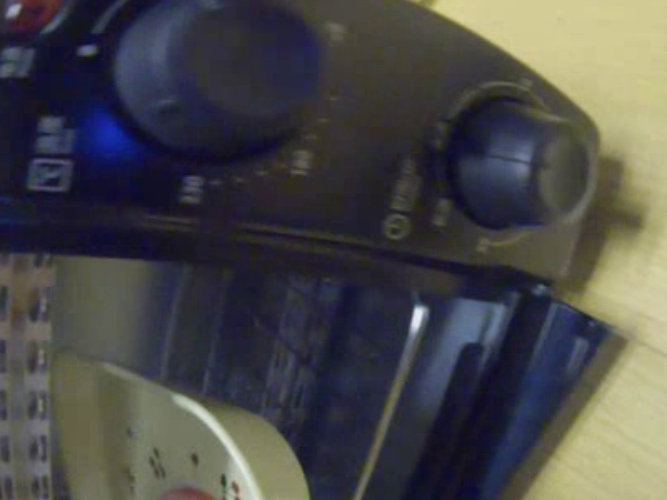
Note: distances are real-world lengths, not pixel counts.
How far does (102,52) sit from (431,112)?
0.069 m

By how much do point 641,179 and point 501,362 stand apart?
0.314ft

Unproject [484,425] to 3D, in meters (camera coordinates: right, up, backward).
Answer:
(0.053, -0.066, -0.168)

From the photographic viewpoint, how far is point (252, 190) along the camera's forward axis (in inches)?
3.85

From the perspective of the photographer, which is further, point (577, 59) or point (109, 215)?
point (577, 59)

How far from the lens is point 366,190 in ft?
0.367

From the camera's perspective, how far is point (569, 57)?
199mm

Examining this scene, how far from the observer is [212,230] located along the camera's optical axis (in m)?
0.097

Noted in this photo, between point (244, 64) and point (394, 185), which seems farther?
point (394, 185)

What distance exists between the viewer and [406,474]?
179 mm

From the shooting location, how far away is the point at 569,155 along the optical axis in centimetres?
11.5

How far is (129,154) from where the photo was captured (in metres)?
0.083

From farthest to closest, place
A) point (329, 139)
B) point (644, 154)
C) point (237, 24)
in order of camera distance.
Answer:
point (644, 154), point (329, 139), point (237, 24)

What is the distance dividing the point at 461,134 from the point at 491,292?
0.191 ft

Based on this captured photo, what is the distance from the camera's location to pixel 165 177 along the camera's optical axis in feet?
0.289

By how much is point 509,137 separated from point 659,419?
13.0cm

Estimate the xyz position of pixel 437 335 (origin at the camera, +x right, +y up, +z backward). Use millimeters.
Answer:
(36, -32, -176)

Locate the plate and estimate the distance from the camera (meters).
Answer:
(280, 487), 0.116 meters
